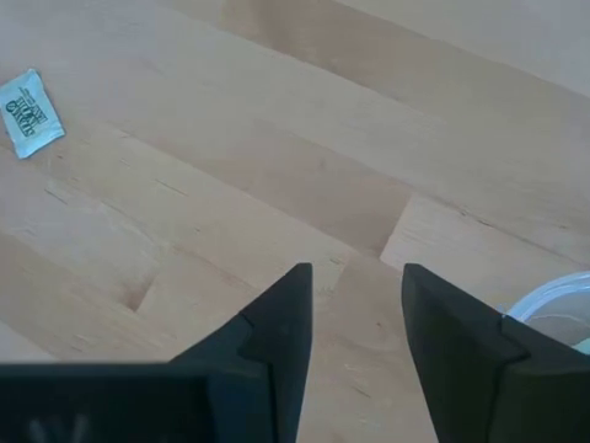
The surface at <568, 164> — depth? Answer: 21.9 cm
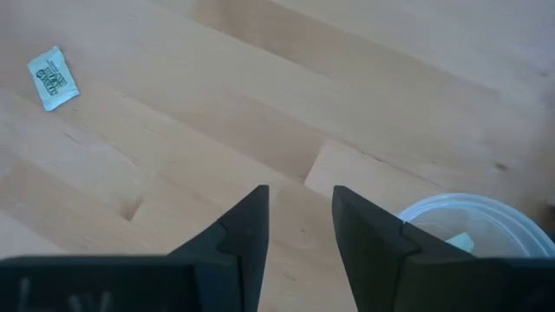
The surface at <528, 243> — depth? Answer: 17.0 cm
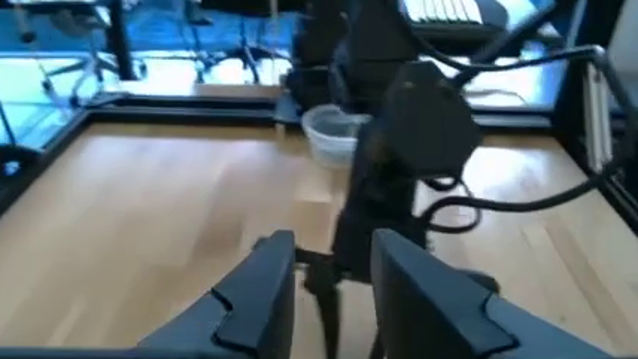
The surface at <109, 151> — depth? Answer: 67.3 cm
